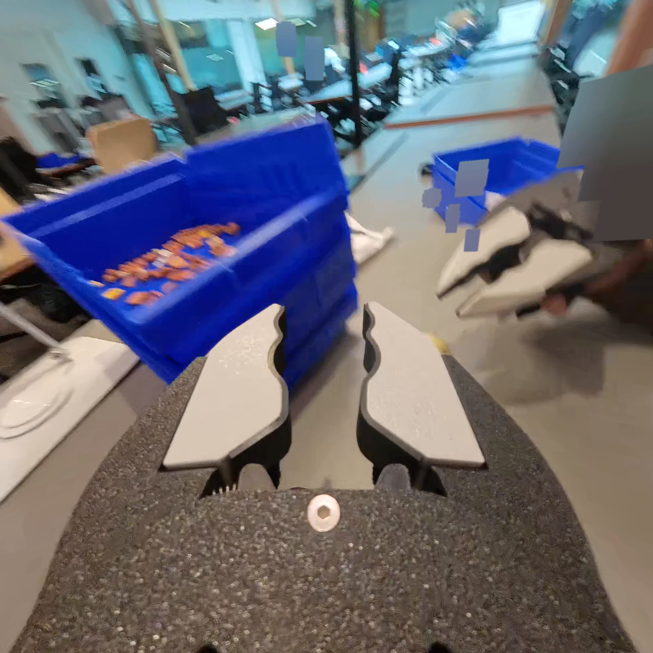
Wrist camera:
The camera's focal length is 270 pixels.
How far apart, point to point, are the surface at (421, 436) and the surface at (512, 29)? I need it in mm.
6892 mm

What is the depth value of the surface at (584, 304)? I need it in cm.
32.9 cm

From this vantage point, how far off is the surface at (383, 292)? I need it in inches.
16.0 in

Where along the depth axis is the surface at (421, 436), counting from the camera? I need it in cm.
6.7 cm

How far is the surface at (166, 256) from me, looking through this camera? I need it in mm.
345 mm

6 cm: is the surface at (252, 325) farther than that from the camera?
Yes

